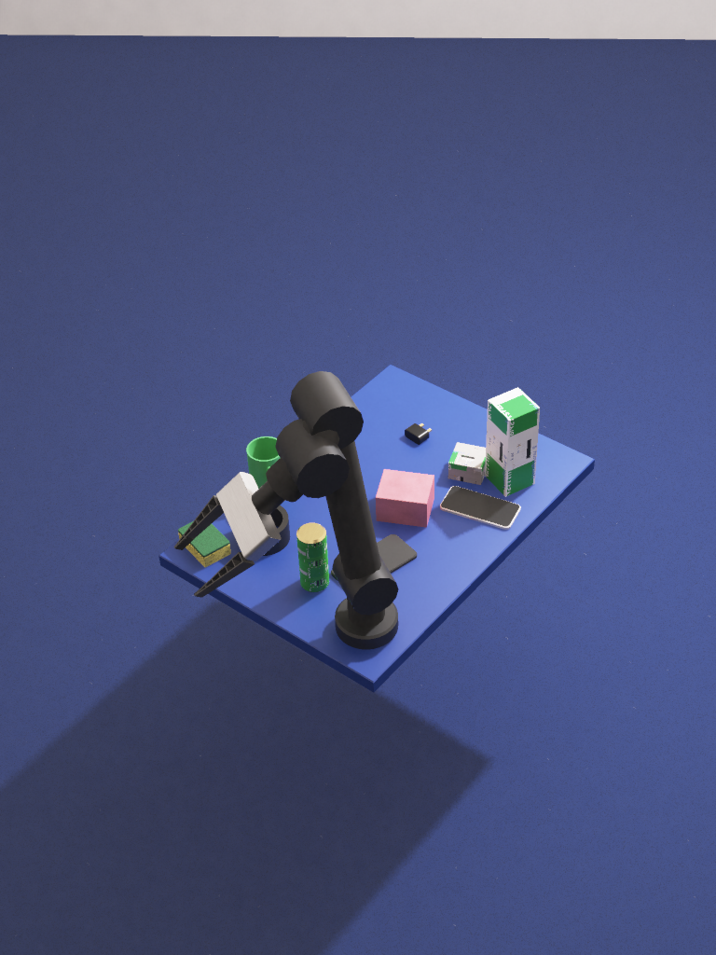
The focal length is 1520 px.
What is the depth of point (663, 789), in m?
3.229
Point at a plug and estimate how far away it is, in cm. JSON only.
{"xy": [417, 433], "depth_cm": 306.4}
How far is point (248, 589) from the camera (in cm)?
279.0
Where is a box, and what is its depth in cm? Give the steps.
Position in the image: (405, 498)
Edge pixels: (377, 494), (432, 501)
Apparent size = sqrt((432 - 377)**2 + (501 - 494)**2) = 55 px
Physical size ~ 10.6 cm
Distance = focal length * physical size / apparent size = 1520 * 10.6 / 55 = 292.9 cm
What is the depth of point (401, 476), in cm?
291.1
